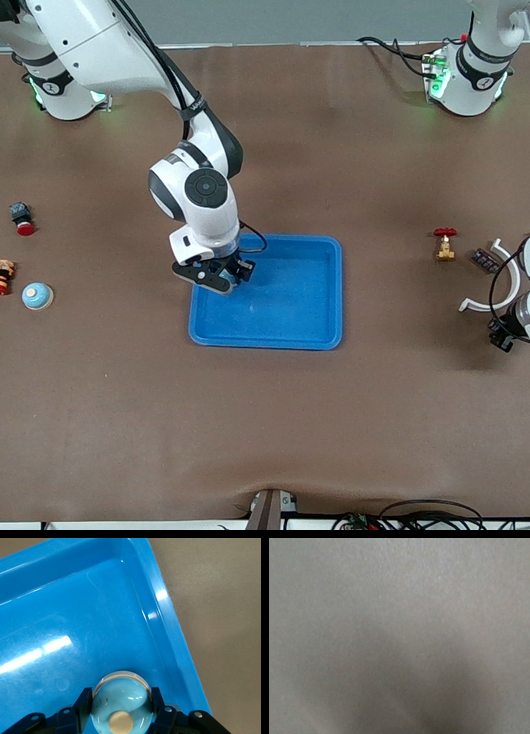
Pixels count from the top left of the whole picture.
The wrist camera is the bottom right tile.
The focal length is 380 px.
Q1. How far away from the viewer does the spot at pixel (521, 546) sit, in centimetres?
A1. About 14.4 cm.

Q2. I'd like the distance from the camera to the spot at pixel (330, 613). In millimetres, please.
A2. About 155 mm.

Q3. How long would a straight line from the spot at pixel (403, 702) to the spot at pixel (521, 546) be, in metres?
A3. About 0.077 m.

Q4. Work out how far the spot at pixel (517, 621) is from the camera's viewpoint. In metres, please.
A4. About 0.146 m.

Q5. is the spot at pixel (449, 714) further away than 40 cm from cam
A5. No.

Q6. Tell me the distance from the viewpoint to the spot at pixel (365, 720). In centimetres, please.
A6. About 15.7 cm.

